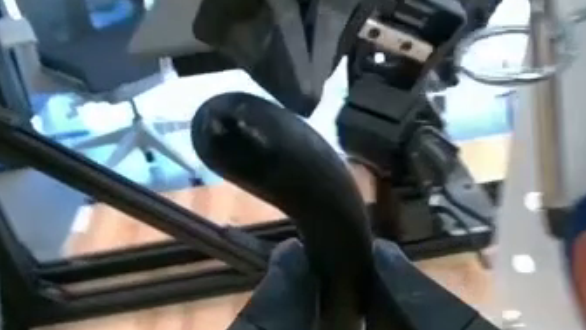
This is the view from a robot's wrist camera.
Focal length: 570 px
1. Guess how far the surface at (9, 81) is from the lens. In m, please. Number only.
2.282
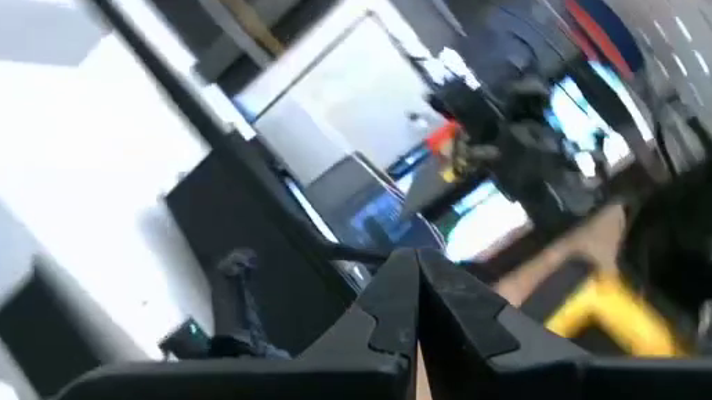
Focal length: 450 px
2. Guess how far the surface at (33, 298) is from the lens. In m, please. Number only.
2.574
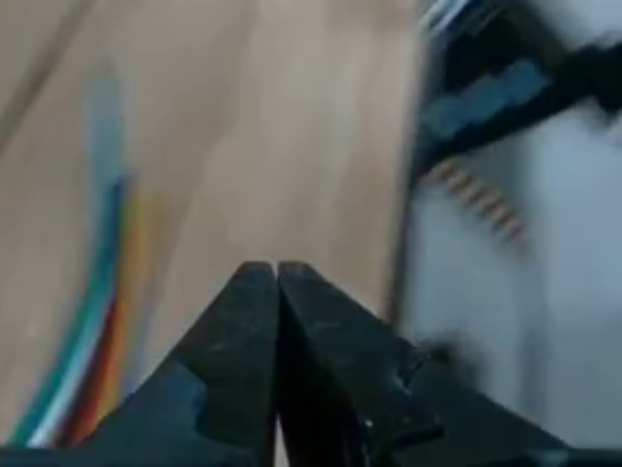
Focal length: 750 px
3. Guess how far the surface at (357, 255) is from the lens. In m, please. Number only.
0.443
